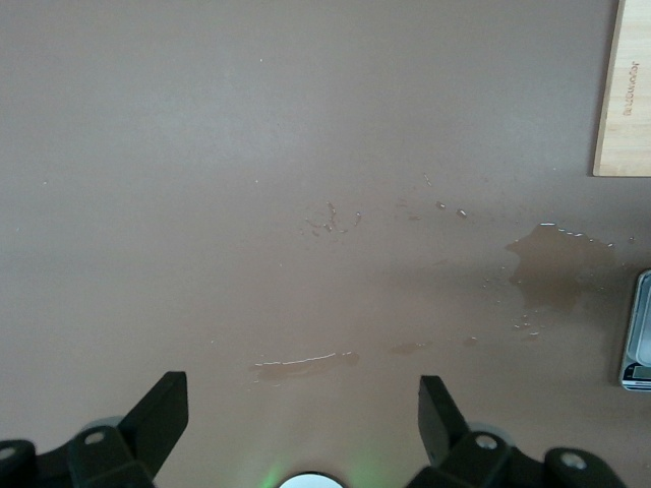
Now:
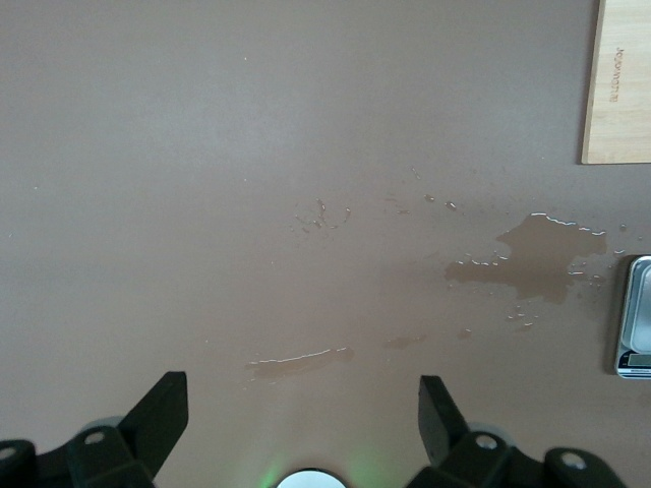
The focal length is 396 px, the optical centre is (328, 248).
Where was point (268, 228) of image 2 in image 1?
[277, 230]
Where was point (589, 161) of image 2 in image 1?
[600, 173]
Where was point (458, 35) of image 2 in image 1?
[474, 43]
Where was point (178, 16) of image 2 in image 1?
[195, 15]
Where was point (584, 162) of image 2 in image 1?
[595, 174]
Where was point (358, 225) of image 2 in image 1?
[368, 230]
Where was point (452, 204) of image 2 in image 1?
[462, 212]
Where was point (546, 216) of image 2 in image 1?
[556, 226]
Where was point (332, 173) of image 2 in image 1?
[343, 177]
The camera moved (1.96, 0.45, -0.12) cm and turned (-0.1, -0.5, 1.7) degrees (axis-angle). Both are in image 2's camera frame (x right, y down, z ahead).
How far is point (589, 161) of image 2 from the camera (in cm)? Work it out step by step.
Same point in image 1: (600, 173)
Lens distortion: small
With the camera's turn undone = (600, 173) rotated by (0.1, 0.5, -1.7) degrees = (603, 164)
Disparity in x = 603 - 589 = 14 px
Pixels from centre = 603 - 328 = 275 px
Depth = (focal length × move right - pixels from centre × move ahead) / disparity = (396 × 1.96 - 275 × (-0.12)) / 14 = (776.16 - (-33)) / 14 = 809.16 / 14 = 57.8 cm
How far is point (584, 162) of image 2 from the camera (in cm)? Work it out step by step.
Same point in image 1: (595, 174)
Lens distortion: small
With the camera's turn undone = (595, 174) rotated by (0.1, 0.5, -1.7) degrees = (598, 165)
Disparity in x = 598 - 584 = 14 px
Pixels from centre = 598 - 328 = 270 px
Depth = (focal length × move right - pixels from centre × move ahead) / disparity = (396 × 1.96 - 270 × (-0.12)) / 14 = (776.16 - (-32.4)) / 14 = 808.56 / 14 = 57.8 cm
